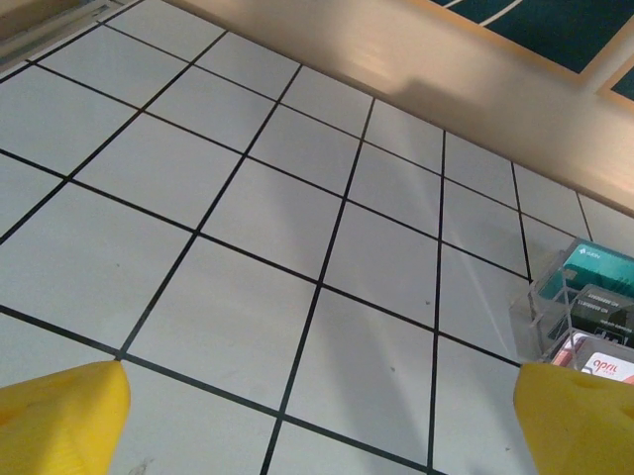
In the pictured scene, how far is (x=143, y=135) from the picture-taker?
33.0 cm

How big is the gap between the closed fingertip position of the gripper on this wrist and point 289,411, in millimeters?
158

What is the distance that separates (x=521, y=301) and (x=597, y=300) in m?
0.064

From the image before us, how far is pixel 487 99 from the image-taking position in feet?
1.639

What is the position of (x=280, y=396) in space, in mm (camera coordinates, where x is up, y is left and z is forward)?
(-96, 21, 239)

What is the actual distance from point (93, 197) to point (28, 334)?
10.5 centimetres

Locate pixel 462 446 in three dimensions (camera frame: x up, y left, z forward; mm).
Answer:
(-137, -97, 256)

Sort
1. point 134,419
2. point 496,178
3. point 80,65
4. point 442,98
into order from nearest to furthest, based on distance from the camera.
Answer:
point 134,419 < point 80,65 < point 496,178 < point 442,98

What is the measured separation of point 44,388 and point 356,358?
0.217 metres

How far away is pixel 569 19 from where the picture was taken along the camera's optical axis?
1.388ft

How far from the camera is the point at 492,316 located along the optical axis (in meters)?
0.336

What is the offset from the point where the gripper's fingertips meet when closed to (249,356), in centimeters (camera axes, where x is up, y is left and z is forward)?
(-4.0, 4.3, 15.3)

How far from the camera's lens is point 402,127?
1.554ft

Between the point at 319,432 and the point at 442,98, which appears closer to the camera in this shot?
the point at 319,432

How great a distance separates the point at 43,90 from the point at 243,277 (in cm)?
23.6

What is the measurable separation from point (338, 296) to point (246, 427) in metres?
0.114

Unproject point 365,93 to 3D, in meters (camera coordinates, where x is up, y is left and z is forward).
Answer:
(0.184, -0.063, 0.491)

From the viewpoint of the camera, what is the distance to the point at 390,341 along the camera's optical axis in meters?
0.287

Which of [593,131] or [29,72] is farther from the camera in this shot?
[593,131]

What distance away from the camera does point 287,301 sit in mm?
280

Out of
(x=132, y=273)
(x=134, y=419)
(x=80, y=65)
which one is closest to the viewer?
(x=134, y=419)

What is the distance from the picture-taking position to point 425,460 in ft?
0.798

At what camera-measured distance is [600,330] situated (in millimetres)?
300

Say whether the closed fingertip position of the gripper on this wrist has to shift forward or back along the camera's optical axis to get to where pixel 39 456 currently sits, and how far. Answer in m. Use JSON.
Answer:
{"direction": "back", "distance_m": 0.027}

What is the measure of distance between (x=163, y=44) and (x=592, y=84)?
1.625 feet

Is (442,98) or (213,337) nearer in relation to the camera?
(213,337)

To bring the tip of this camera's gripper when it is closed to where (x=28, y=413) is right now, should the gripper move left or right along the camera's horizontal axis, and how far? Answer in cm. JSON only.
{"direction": "left", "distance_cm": 5.1}
